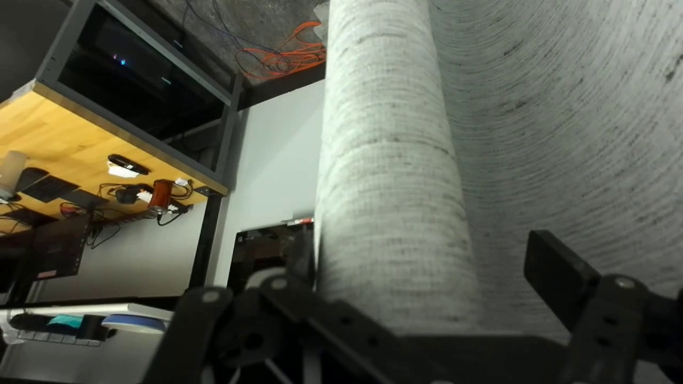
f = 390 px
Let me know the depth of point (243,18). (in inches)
78.4 inches
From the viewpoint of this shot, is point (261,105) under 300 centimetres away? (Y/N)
Y
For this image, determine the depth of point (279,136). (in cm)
218.5 centimetres
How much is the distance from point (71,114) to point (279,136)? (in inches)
38.2 inches
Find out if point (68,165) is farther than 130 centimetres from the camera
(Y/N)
Y
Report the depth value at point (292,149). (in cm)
209.1 centimetres
